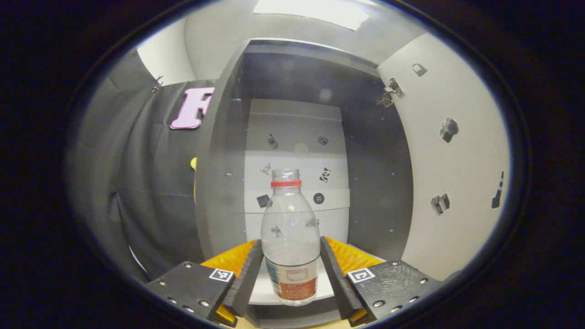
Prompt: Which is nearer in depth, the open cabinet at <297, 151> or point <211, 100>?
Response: point <211, 100>

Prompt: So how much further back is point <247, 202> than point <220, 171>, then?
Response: roughly 229 mm

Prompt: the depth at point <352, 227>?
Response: roughly 443 mm

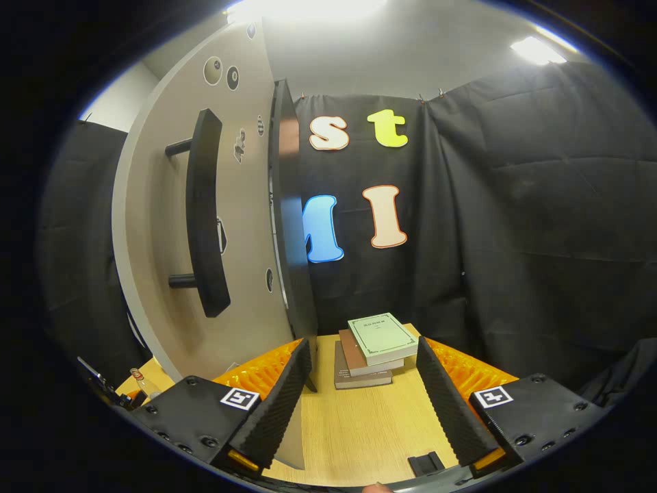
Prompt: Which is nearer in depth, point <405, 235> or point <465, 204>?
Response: point <465, 204>

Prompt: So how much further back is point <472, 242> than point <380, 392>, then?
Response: roughly 295 mm

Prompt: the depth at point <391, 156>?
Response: roughly 880 mm

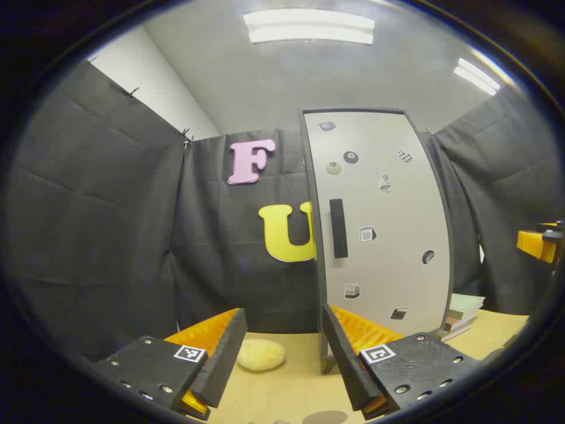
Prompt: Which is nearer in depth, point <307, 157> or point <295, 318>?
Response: point <307, 157>

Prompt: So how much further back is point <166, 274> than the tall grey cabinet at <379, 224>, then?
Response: roughly 393 mm

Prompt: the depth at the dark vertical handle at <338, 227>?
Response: roughly 424 mm

